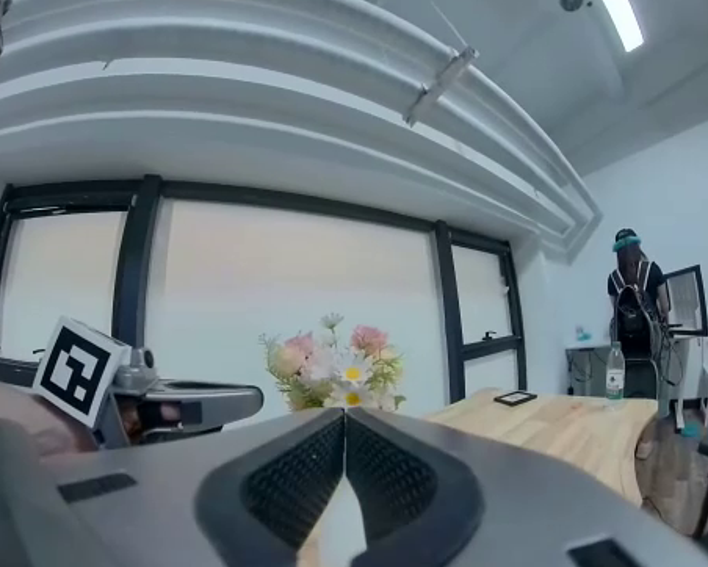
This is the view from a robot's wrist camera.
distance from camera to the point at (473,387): 149.0 centimetres
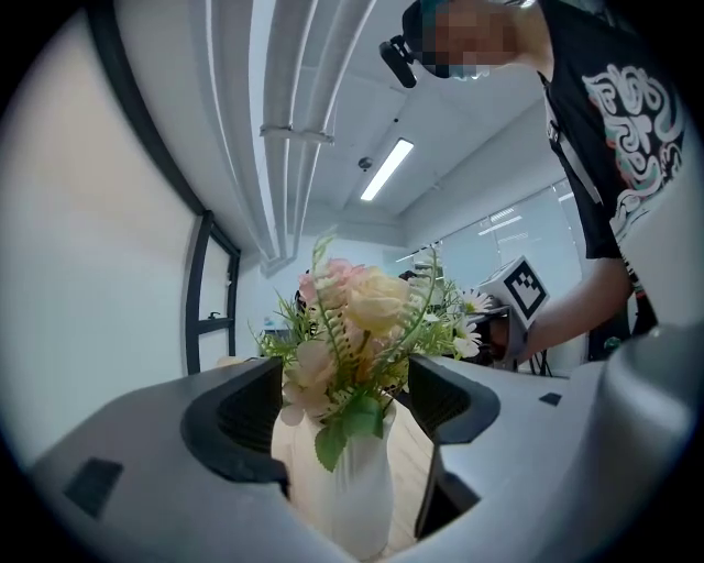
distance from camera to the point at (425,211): 336.1 centimetres
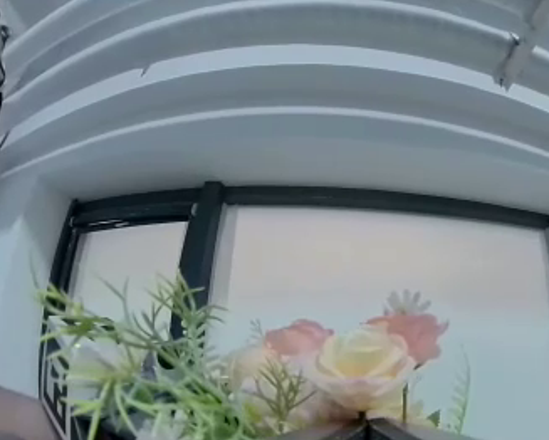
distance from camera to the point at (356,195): 106.0 centimetres
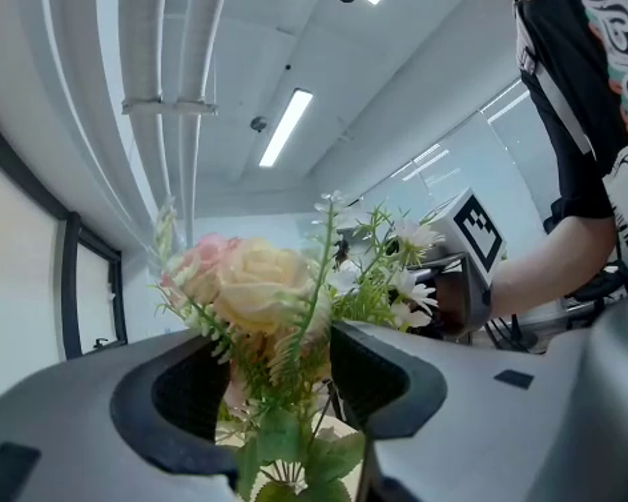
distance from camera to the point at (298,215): 388.0 centimetres
